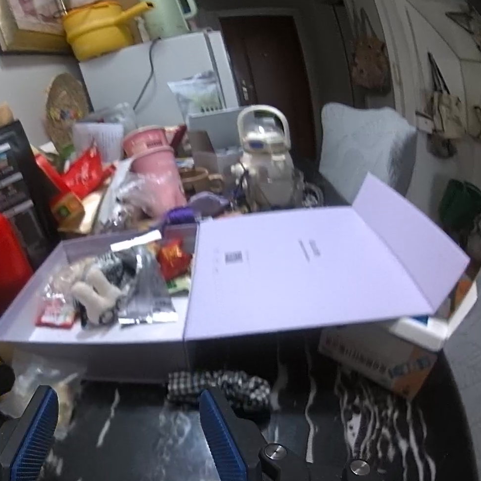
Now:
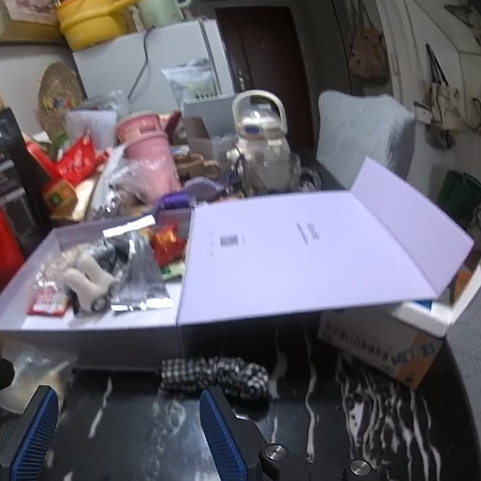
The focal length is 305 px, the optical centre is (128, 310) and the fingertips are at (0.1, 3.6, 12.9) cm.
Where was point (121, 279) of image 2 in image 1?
[128, 293]
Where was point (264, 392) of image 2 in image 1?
[265, 404]
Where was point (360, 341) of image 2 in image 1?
[359, 355]
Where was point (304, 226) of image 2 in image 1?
[306, 243]
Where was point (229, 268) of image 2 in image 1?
[233, 283]
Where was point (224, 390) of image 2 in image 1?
[228, 402]
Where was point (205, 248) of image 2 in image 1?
[210, 264]
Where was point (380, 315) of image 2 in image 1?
[378, 331]
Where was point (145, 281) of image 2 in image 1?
[151, 295]
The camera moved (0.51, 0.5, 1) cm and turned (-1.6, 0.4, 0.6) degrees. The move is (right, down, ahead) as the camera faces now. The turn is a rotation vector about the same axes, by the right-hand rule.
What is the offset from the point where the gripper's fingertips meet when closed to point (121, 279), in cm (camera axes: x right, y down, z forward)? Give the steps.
Match in image 1: (128, 293)
Lens distortion: small
Without the rotation = (128, 293) rotated by (1.6, -0.4, -0.6) degrees = (126, 284)
Shift in x = 126 - 121 = 5 px, too small to triangulate
Depth ≈ 34.5 cm
Right of the camera = (x - centre x) · depth / focal length = (121 - 128) · 34.5 / 305 = -0.8 cm
Down from the camera = (y - centre y) · depth / focal length = (279 - 310) · 34.5 / 305 = -3.5 cm
From the fingertips = (right, down, depth) - fingertips = (-0.8, -3.5, 34.5) - (0.1, 3.6, 12.9) = (-0.9, -7.1, 21.6) cm
Between the fingers? no
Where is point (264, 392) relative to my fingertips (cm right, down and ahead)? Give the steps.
Match in image 1: (265, 404)
Lens distortion: too large to triangulate
Depth ≈ 20.8 cm
Right of the camera ≈ 10.2 cm
Down from the camera ≈ 6.2 cm
From the fingertips = (right, down, depth) - fingertips = (10.2, 6.2, 20.8) - (0.1, 3.6, 12.9) = (10.1, 2.6, 7.9) cm
Between the fingers? no
